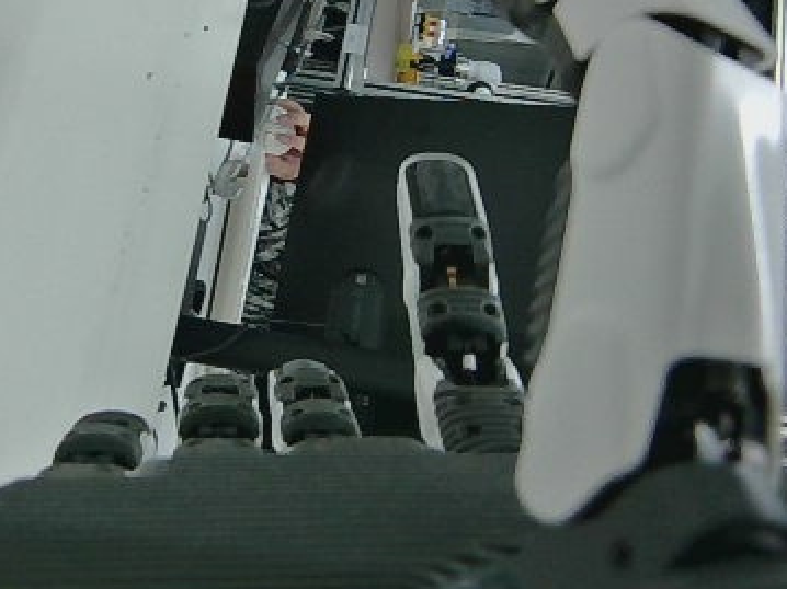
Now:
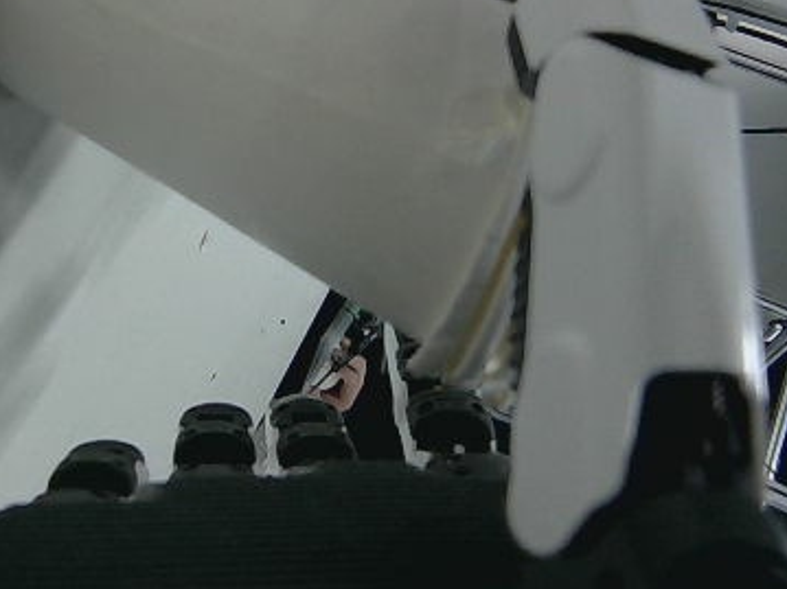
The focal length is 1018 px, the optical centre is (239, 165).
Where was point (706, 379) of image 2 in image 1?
on the gripper
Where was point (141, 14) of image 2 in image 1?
out of view
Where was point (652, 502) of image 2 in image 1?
on the gripper
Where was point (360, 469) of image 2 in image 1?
on the gripper
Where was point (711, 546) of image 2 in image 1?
on the gripper
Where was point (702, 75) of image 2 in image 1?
on the gripper
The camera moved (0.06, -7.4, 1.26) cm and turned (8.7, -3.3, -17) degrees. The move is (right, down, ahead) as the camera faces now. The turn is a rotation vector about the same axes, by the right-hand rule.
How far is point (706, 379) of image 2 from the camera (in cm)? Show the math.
In image 1: it moves with the camera, so can't triangulate
Depth by eye ≈ 7.7 cm
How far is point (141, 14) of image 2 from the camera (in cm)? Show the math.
In image 1: out of view, so can't triangulate
Depth by eye ≈ 17.4 cm
